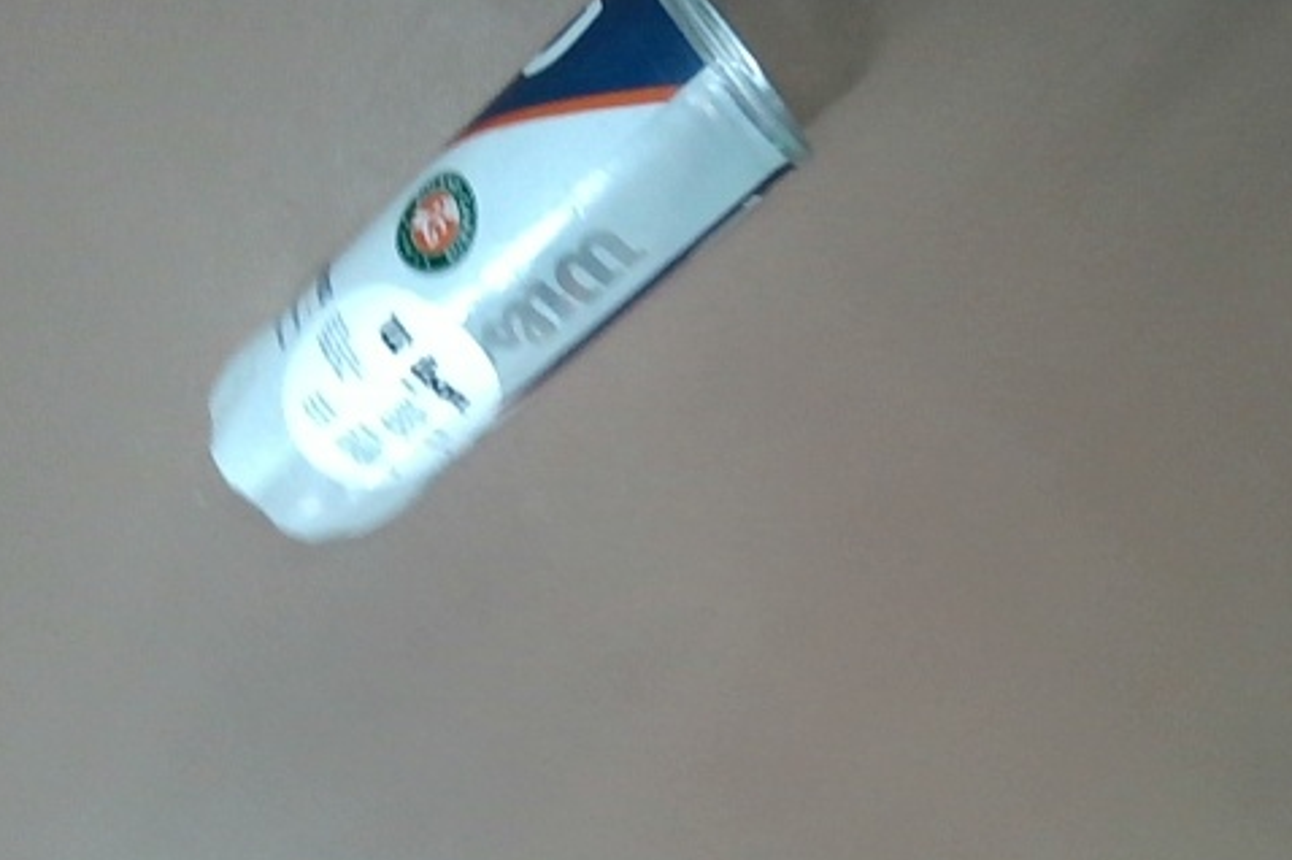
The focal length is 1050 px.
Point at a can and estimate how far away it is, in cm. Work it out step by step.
Position in the image: (641, 131)
Edge pixels: (412, 183), (577, 347)
Size in pixels = sqrt((577 - 412)^2 + (347 - 183)^2) = 233 px
Real size ≈ 6.6 cm
Depth = focal length * real size / size in pixels = 1050 * 6.6 / 233 = 29.7 cm
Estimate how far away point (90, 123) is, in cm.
34.9
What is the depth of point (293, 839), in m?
0.523
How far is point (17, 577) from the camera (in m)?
0.445
